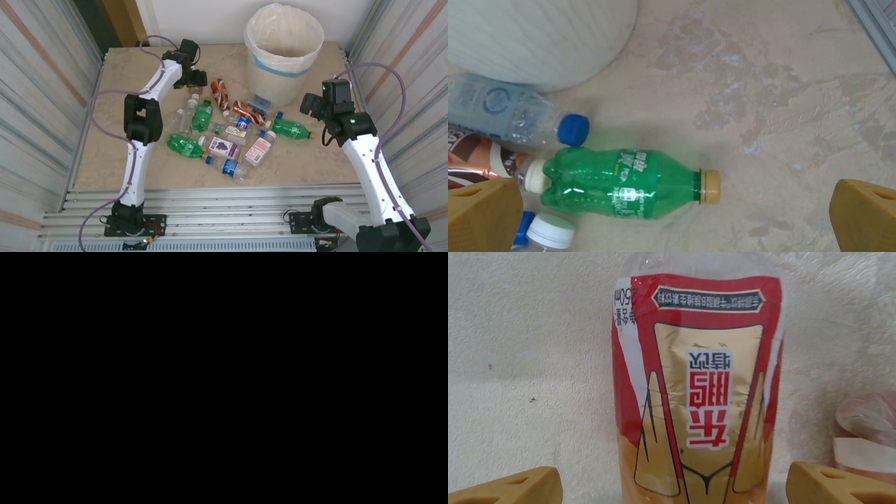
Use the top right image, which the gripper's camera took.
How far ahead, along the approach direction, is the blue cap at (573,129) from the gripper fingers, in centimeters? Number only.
18.1
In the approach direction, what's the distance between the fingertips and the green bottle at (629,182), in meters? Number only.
0.127
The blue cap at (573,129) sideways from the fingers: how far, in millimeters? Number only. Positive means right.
-101
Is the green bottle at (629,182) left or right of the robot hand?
left
